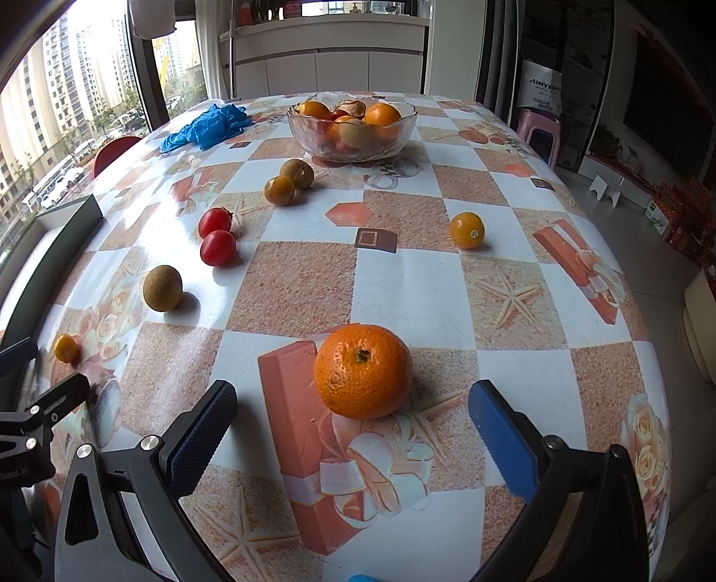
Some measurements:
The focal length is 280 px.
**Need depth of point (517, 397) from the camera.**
4.3in

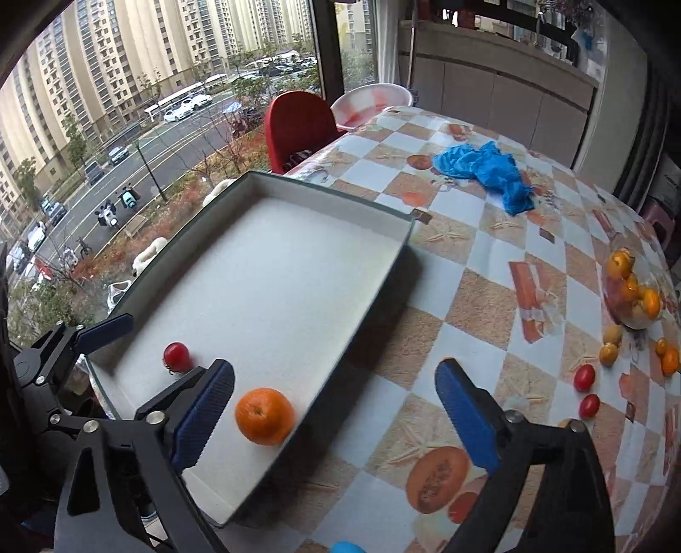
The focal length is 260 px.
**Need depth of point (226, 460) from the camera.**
5.9in

